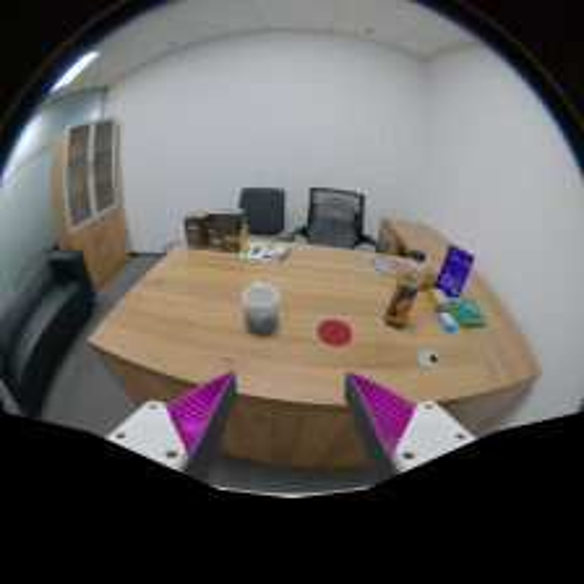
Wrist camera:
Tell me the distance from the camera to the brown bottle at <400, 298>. Approximately 55.0 cm.
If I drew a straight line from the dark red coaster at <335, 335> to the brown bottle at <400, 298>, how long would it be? That's roughly 19.7 cm.
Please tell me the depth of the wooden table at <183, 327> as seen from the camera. 55.0 cm, roughly.
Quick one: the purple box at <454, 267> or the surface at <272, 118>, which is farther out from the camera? The surface at <272, 118> lies farther out.
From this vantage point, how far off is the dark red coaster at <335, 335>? 56.8 cm, roughly.
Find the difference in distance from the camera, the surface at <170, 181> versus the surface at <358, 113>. Something like 43.8 cm.
